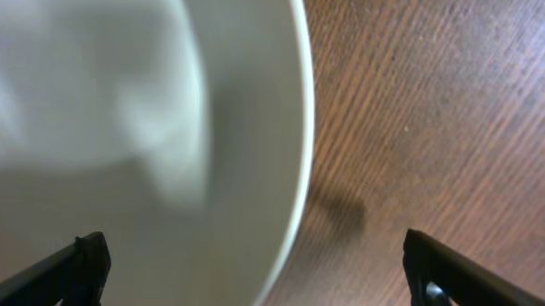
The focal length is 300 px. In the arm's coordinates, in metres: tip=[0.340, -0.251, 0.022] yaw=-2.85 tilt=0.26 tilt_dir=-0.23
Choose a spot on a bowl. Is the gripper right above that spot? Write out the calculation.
Bowl: at (136, 77)
Going straight down, the gripper lands at: (248, 248)
Error right in the image ~ -0.054 m
Error up in the image ~ 0.050 m
Image right, in the arm's axes = (cos(yaw), sin(yaw)) = (cos(-2.85), sin(-2.85)) = (-0.958, -0.287)
Image up, in the arm's axes = (-sin(yaw), cos(yaw)) = (0.287, -0.958)
Move = error right * image right + error up * image up = -0.054 * (-0.958, -0.287) + 0.050 * (0.287, -0.958) = (0.066, -0.032) m
Target = tip + move = (0.340, -0.251) + (0.066, -0.032) = (0.406, -0.283) m
Length of the move = sqrt(0.066**2 + (-0.032)**2) = 0.073 m
Lined up (within 0.02 m)? 0.073 >= 0.02, so no
